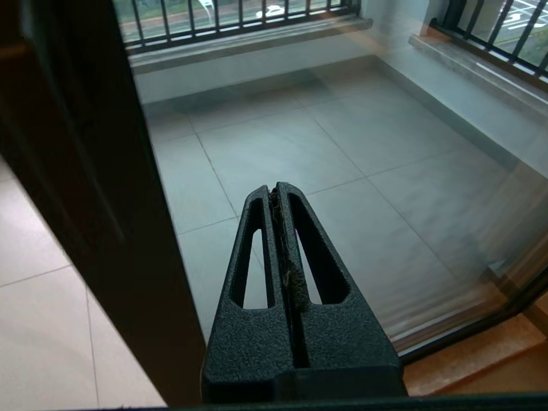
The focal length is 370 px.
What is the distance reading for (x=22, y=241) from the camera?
1.32m

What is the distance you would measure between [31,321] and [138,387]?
44.0 cm

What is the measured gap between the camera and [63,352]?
1.07 meters

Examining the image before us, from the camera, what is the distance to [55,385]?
1005 mm

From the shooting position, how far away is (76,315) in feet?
3.76

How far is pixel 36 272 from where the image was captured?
1240 millimetres

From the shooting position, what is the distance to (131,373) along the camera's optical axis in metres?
1.04

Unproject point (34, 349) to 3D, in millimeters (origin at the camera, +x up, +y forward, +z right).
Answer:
(-446, 1066, -745)

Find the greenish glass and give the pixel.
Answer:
(391, 142)

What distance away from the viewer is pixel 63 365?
41.00 inches

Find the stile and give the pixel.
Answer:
(67, 172)

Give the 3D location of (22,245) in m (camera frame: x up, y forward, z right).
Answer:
(-0.154, 1.313, -0.962)

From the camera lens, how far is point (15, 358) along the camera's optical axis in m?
1.04
